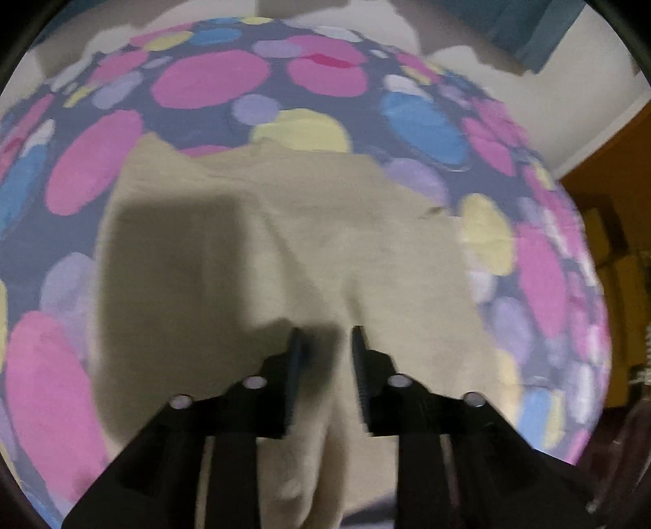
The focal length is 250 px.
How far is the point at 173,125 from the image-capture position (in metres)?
0.179

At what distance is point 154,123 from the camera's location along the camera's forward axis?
6.85 inches

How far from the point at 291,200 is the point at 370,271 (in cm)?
7.9

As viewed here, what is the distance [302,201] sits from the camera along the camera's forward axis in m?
0.184

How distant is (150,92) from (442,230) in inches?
14.36

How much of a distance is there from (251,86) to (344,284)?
0.809 ft

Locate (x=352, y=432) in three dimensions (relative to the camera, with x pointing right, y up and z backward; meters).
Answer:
(0.016, -0.100, -0.134)

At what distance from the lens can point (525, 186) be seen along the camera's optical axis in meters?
0.329

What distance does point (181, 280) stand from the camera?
0.458 feet

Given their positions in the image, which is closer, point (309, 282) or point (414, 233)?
point (309, 282)

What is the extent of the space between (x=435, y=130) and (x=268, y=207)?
27.3 cm

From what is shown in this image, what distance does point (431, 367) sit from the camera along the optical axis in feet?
0.536

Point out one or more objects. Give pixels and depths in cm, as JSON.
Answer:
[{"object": "dotted sheet", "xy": [212, 77], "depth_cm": 21.0}, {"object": "beige cloth", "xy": [284, 227], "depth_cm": 17.3}]

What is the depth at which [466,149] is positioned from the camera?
29.7 cm

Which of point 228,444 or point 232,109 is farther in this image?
point 232,109

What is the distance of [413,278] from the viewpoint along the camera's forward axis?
18.5cm

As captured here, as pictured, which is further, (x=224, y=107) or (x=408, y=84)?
(x=408, y=84)

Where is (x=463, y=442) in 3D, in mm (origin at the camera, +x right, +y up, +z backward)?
(41, -51, -54)
